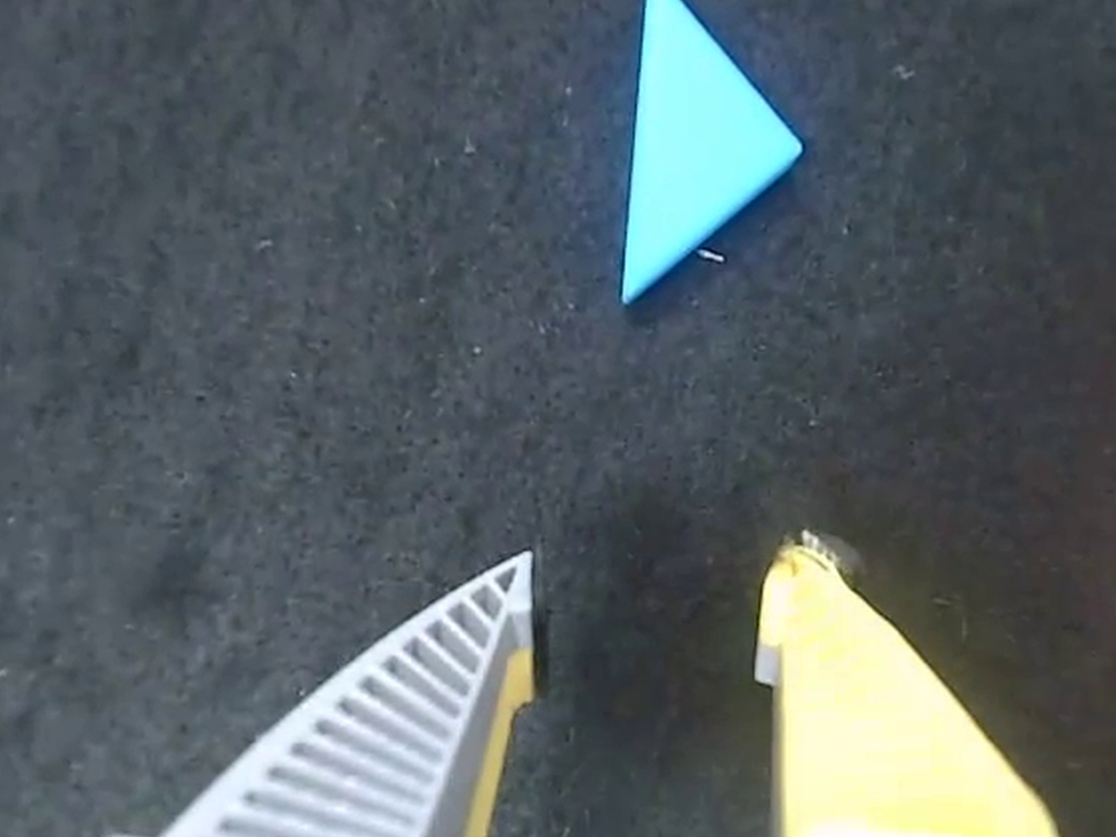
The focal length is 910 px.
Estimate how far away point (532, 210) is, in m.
0.145
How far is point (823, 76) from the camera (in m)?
0.143
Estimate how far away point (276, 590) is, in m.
0.146
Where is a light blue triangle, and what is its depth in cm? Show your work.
Pixel: (701, 144)
Edges: (633, 139), (800, 154)
Apparent size = sqrt((800 - 633)^2 + (154 - 139)^2) = 168 px
Actual size ≈ 2.5 cm
Depth = focal length * actual size / apparent size = 910 * 2.5 / 168 = 13.5 cm
